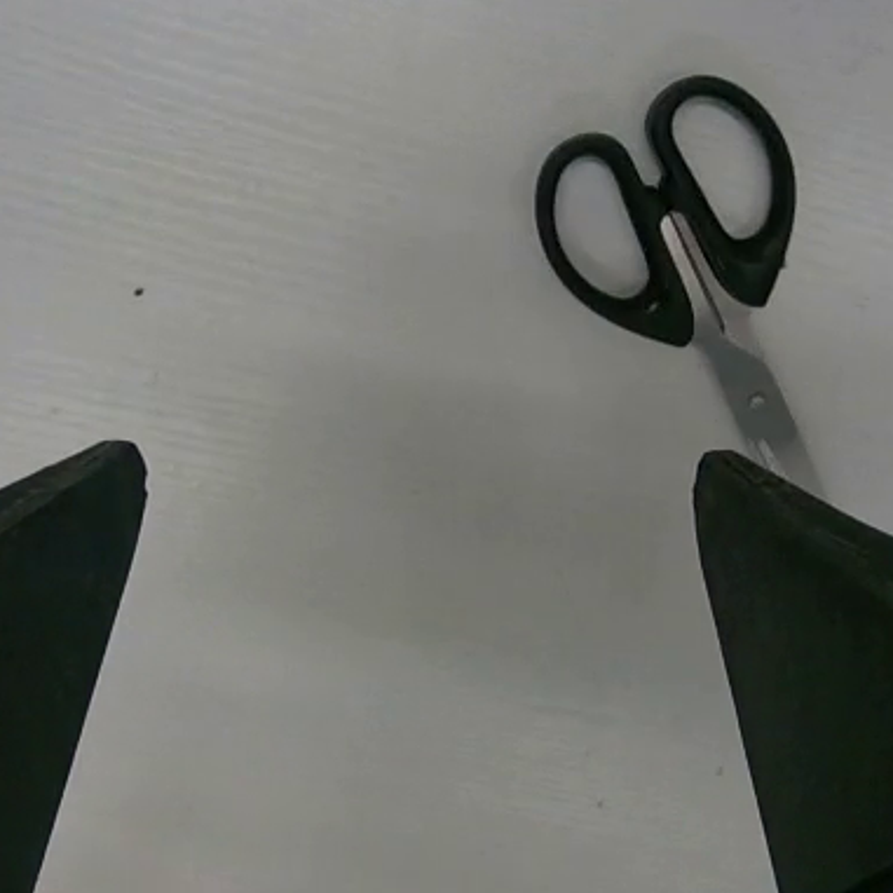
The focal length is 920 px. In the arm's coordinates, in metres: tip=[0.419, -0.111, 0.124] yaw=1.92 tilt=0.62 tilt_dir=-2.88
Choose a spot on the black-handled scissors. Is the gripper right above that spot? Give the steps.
Black-handled scissors: at (734, 273)
Where the gripper would land: (406, 324)
Error right in the image: about 0.084 m
Error up in the image: about 0.015 m
Image right, in the arm's axes = (cos(yaw), sin(yaw)) = (cos(1.92), sin(1.92)) = (-0.342, 0.940)
Image up, in the arm's axes = (-sin(yaw), cos(yaw)) = (-0.940, -0.342)
Move = error right * image right + error up * image up = 0.084 * (-0.342, 0.940) + 0.015 * (-0.940, -0.342) = (-0.043, 0.074) m
Target = tip + move = (0.419, -0.111) + (-0.043, 0.074) = (0.376, -0.037) m
Distance to move = sqrt((-0.043)^2 + 0.074^2) = 0.086 m
Lined up (within 0.02 m)? 0.086 >= 0.02, so no
